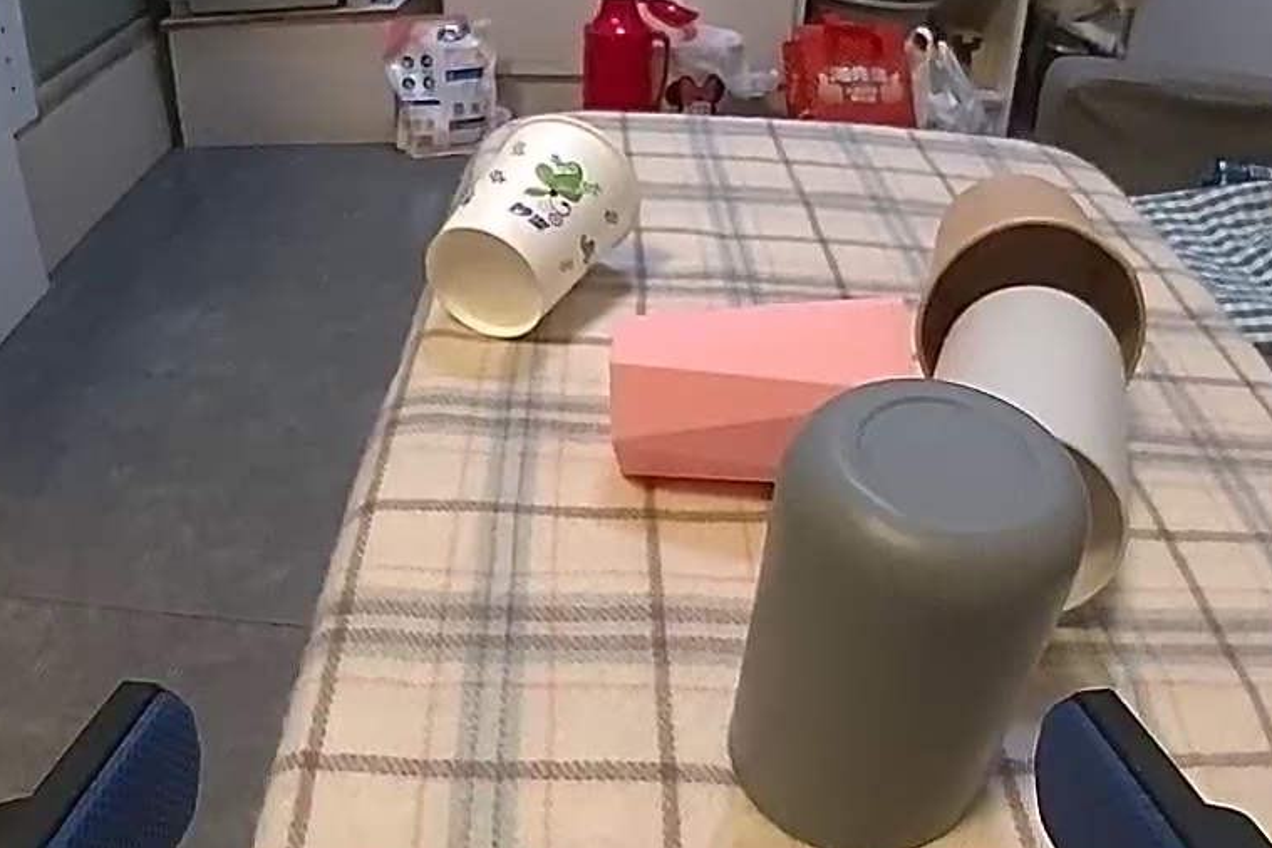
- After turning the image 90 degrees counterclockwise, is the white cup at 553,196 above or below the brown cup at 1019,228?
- below
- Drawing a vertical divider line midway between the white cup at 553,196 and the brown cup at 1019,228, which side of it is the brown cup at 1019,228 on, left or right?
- right
